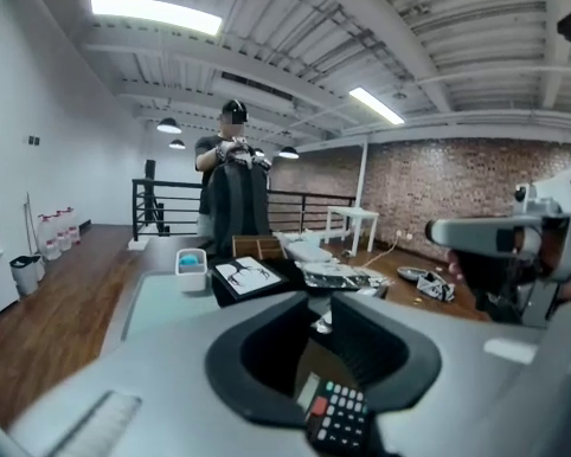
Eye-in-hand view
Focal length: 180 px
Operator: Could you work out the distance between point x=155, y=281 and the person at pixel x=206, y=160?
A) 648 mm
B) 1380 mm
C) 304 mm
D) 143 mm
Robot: A)
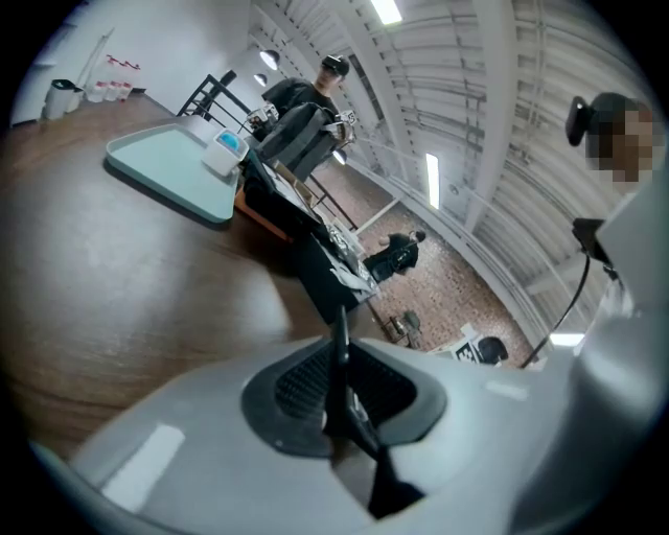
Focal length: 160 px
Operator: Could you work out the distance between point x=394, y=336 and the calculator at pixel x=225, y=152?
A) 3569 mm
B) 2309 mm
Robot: A)
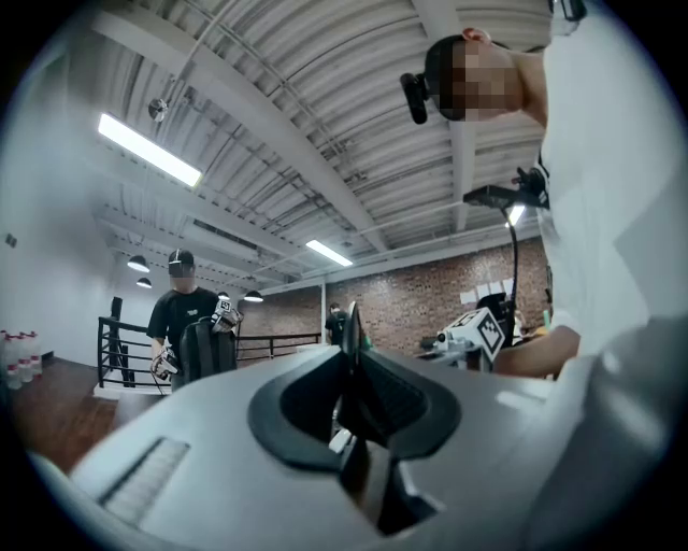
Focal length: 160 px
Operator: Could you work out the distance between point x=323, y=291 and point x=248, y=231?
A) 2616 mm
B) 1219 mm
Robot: A)
